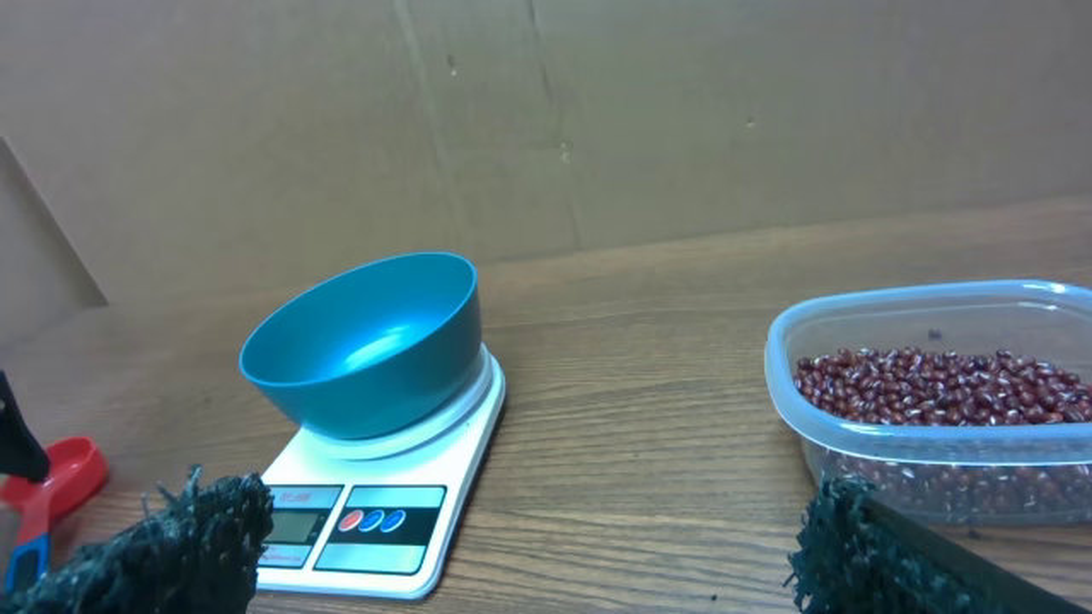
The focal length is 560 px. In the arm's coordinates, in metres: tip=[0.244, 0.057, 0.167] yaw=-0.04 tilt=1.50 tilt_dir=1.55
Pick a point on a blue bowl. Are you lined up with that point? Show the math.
Blue bowl: at (381, 309)
Going straight down, the gripper lands: below the picture
Gap right in the picture ≈ -0.168 m
Gap up in the picture ≈ 0.340 m
Picture right, in the arm's axes = (cos(yaw), sin(yaw)) = (cos(-0.04), sin(-0.04)) = (0.999, -0.040)
Picture up, in the arm's axes = (-sin(yaw), cos(yaw)) = (0.040, 0.999)
Move = gap right × picture right + gap up × picture up = -0.168 × (0.999, -0.040) + 0.340 × (0.040, 0.999) = (-0.154, 0.346) m
New position = tip + move = (0.244, 0.057) + (-0.154, 0.346) = (0.090, 0.403) m
Distance to move = √((-0.154)² + 0.346²) = 0.379 m
Lined up (within 0.02 m)? 0.379 ≥ 0.02, so no
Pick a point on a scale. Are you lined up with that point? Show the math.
Scale: at (369, 493)
Going straight down, the gripper lands: below the picture
Gap right in the picture ≈ -0.148 m
Gap up in the picture ≈ 0.177 m
Picture right, in the arm's axes = (cos(yaw), sin(yaw)) = (cos(-0.04), sin(-0.04)) = (0.999, -0.040)
Picture up, in the arm's axes = (-sin(yaw), cos(yaw)) = (0.040, 0.999)
Move = gap right × picture right + gap up × picture up = -0.148 × (0.999, -0.040) + 0.177 × (0.040, 0.999) = (-0.141, 0.183) m
New position = tip + move = (0.244, 0.057) + (-0.141, 0.183) = (0.103, 0.240) m
Distance to move = √((-0.141)² + 0.183²) = 0.231 m
Lined up (within 0.02 m)? 0.231 ≥ 0.02, so no
